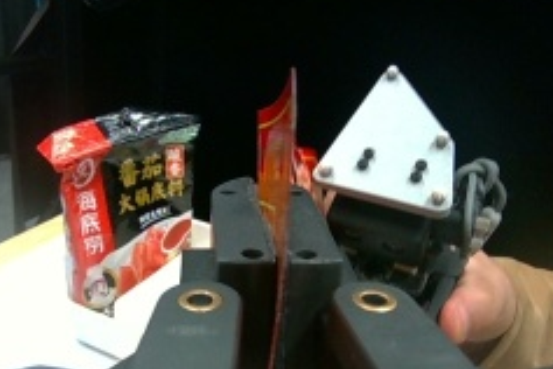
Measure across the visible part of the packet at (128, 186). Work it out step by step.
Physical size ≈ 15.0 cm
Edges: (113, 113), (147, 273)
Size in pixels = √((147 − 113)² + (273 − 113)²) = 164 px
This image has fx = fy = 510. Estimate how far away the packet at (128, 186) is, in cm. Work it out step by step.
Distance = focal length × physical size / size in pixels = 510 × 15.0 / 164 = 46.6 cm
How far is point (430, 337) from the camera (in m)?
0.070
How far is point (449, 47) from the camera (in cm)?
78.5
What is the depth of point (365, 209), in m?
0.227
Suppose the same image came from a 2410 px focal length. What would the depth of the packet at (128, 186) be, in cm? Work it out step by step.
Distance = focal length × physical size / size in pixels = 2410 × 15.0 / 164 = 220.4 cm
